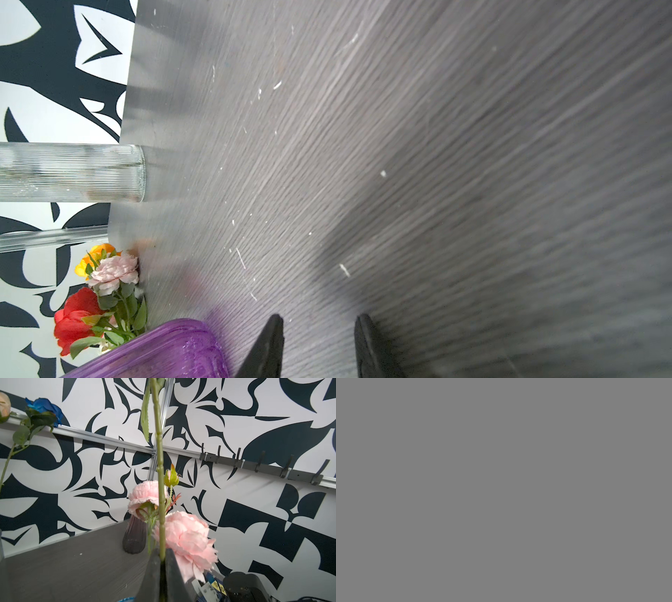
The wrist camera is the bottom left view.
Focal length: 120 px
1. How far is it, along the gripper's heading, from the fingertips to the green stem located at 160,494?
0.9 cm
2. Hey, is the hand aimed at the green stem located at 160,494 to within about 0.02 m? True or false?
false
